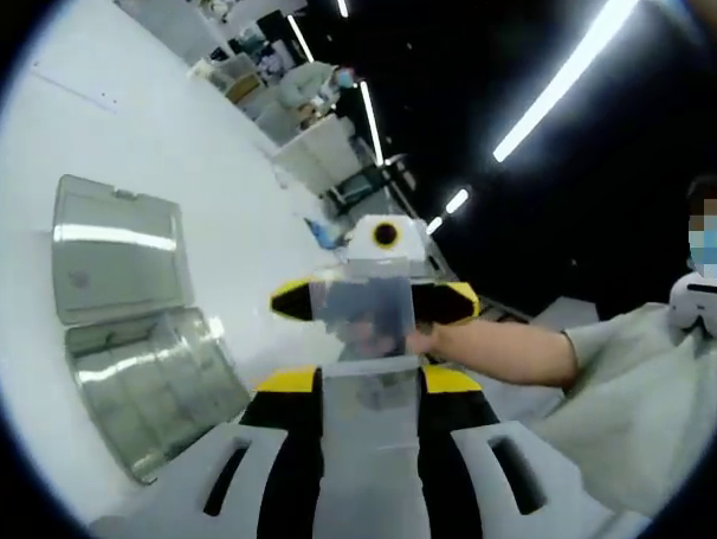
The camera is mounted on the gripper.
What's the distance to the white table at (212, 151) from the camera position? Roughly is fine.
about 53 cm

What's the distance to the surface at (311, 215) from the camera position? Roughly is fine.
about 125 cm

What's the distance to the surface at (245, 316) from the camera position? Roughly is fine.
about 37 cm

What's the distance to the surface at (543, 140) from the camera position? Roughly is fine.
about 196 cm

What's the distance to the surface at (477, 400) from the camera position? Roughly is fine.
about 7 cm

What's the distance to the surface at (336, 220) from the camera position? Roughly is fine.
about 193 cm

